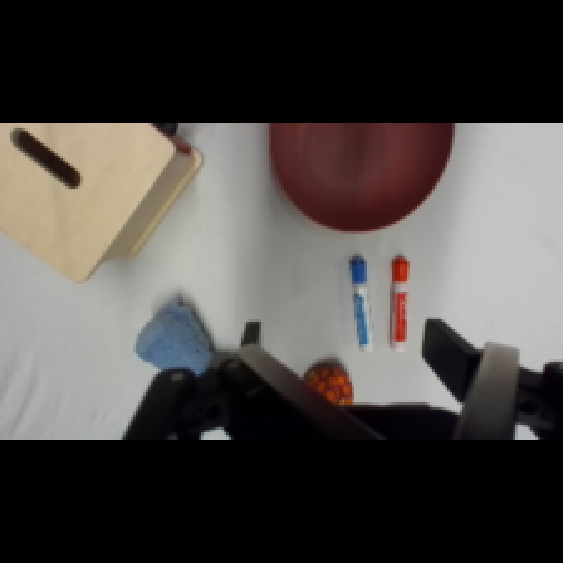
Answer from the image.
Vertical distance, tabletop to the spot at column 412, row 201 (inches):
2
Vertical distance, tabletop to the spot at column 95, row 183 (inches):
4
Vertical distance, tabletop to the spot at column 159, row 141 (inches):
4
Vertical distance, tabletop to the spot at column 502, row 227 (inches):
0
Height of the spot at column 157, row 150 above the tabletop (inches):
4
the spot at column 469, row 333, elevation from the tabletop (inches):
0
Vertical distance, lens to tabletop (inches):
15
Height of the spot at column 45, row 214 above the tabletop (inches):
4
